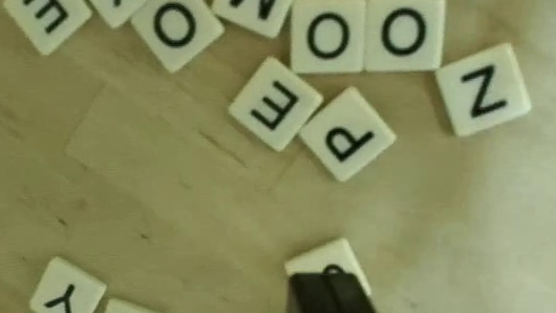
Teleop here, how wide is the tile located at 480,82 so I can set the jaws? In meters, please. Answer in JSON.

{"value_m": 0.019}

